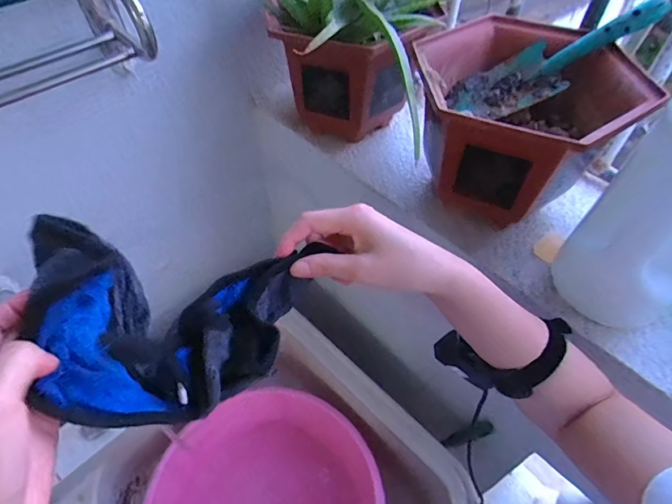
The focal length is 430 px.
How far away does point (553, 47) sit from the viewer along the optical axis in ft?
1.744

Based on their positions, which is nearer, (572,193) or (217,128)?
(572,193)

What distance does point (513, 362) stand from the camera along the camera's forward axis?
1.249ft

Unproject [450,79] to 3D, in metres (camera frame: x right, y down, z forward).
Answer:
(0.147, -0.222, 0.561)

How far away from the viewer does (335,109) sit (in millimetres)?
624

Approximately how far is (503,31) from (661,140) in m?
0.227

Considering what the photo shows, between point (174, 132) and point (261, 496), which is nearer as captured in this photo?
point (174, 132)

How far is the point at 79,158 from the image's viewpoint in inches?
23.90

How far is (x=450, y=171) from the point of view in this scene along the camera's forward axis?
20.39 inches

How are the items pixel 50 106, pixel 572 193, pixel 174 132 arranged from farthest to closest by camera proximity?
pixel 174 132, pixel 572 193, pixel 50 106

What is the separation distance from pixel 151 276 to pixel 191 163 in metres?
0.227

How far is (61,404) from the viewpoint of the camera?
0.825 feet

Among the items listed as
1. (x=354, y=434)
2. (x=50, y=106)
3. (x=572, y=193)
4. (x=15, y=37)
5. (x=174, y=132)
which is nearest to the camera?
(x=15, y=37)

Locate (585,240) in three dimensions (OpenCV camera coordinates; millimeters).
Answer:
(292, -13, 522)

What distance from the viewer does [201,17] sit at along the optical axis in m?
0.614

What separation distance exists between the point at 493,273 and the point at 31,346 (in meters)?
0.479

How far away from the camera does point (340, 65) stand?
0.544m

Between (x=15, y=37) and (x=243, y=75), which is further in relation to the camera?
(x=243, y=75)

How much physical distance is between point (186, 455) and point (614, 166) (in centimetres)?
87.8

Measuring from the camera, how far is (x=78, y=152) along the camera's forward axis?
23.70 inches

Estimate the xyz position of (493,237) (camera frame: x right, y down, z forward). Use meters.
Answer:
(0.203, -0.019, 0.567)

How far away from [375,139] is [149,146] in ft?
1.179

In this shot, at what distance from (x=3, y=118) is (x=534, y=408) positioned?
67.3cm
